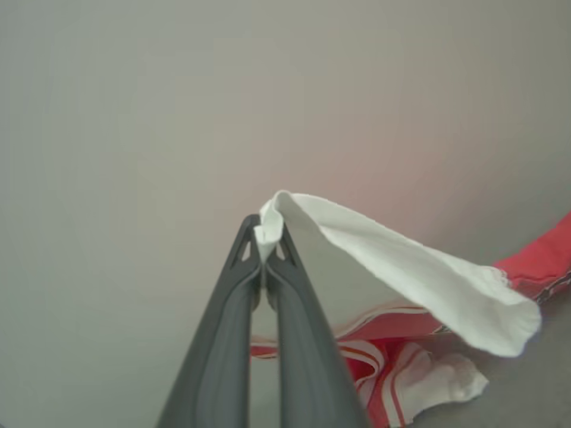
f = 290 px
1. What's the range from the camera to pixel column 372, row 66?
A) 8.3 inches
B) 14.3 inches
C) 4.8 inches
B)
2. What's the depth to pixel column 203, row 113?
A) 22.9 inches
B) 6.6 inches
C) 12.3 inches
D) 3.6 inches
C)
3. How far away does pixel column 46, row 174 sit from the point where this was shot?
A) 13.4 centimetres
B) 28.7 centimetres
B)
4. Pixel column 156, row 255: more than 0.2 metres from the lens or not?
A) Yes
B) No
A)
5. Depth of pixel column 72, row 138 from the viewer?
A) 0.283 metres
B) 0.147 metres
A)
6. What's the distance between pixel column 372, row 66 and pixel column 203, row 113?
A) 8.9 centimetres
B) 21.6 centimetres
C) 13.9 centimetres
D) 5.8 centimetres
B)
